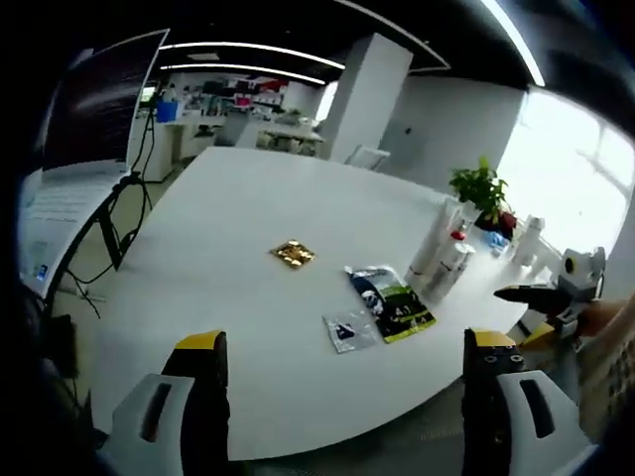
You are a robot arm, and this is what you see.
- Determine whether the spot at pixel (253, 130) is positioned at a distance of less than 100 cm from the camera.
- no
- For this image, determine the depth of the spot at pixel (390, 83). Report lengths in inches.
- approx. 86.3 in
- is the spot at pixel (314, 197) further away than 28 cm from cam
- yes
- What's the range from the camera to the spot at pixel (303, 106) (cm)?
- approx. 470.3 cm
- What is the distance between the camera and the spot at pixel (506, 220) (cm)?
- approx. 117.2 cm
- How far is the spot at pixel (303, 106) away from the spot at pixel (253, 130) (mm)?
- approx. 3746 mm
